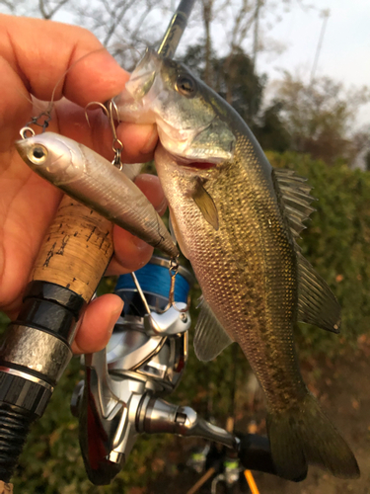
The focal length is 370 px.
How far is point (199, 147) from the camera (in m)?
0.189
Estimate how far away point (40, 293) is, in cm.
15.0
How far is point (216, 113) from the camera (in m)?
0.195
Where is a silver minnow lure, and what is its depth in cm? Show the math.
Location: (95, 186)
Endpoints: (28, 138), (176, 247)
Apparent size = sqrt((176 - 28)**2 + (247 - 138)**2) = 184 px
Real size ~ 7.0 cm
Depth = focal length * real size / apparent size = 370 * 7.0 / 184 = 14.1 cm
